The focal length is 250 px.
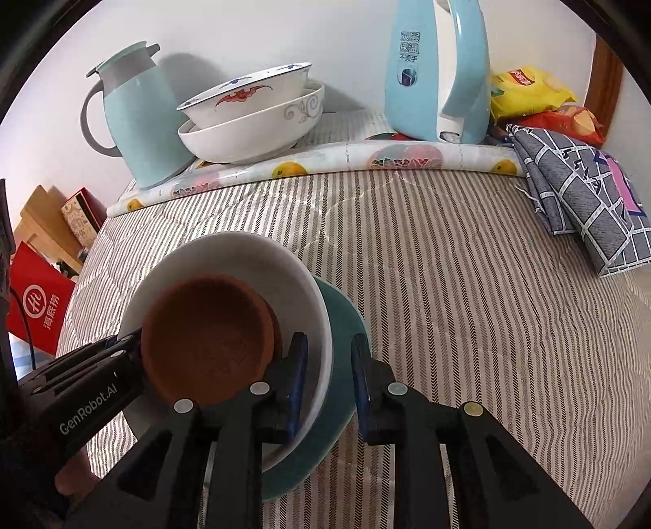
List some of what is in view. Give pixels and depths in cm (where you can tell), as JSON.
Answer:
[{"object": "teal plate", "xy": [346, 309], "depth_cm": 12.6}, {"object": "grey checked cloth", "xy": [586, 195]}, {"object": "brown bowl", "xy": [207, 337], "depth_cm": 11.2}, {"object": "fruit-print mat", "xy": [325, 162], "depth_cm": 24.2}]

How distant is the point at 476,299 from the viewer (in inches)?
6.57

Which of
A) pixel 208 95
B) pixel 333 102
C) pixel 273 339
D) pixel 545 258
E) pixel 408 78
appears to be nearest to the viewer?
pixel 273 339

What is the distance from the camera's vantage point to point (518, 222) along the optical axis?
198 mm

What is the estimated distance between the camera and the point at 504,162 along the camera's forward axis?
21.3cm

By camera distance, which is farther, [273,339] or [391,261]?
[391,261]

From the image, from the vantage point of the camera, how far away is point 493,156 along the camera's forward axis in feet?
0.70

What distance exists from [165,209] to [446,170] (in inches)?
14.00

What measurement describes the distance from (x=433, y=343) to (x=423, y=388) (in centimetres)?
3.1

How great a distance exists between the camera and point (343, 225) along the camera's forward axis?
217 millimetres

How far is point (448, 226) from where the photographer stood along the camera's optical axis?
0.20m

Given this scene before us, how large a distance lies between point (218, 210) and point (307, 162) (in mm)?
111

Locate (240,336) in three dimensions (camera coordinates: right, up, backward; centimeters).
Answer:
(-4.4, -2.9, -11.4)

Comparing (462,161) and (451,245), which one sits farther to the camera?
(462,161)

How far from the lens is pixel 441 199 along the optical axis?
0.728ft

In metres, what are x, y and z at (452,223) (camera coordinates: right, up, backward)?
(0.110, 0.049, -0.204)

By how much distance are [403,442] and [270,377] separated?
0.05 metres

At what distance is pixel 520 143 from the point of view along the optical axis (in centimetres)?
19.0
